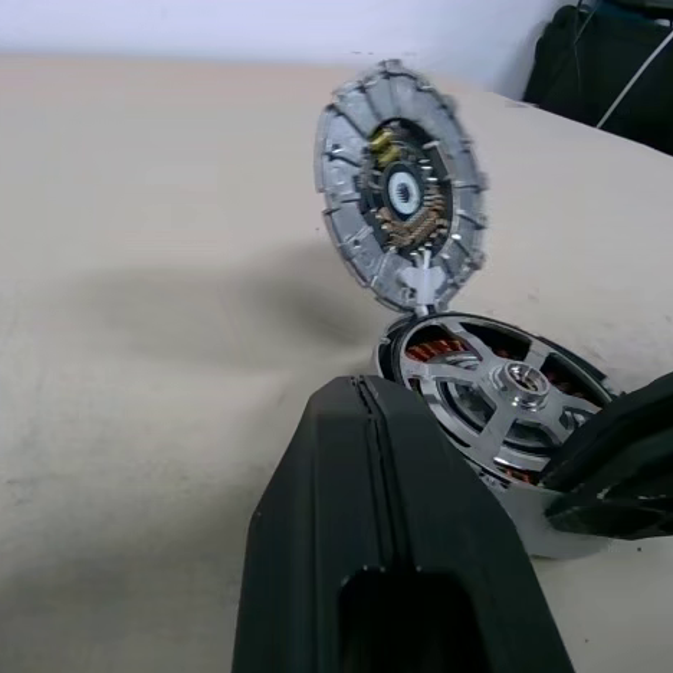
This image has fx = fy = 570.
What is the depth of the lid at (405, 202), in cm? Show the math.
True span ~ 8.3 cm
Opposite edges: (356, 80), (447, 303)
Span in pixels = sqrt((447 - 356)**2 + (303 - 80)**2) = 241 px
Depth = focal length * true span / span in pixels = 570 * 8.3 / 241 = 19.6 cm
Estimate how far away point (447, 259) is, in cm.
20.6
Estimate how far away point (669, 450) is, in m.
0.119
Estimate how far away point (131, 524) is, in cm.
15.1
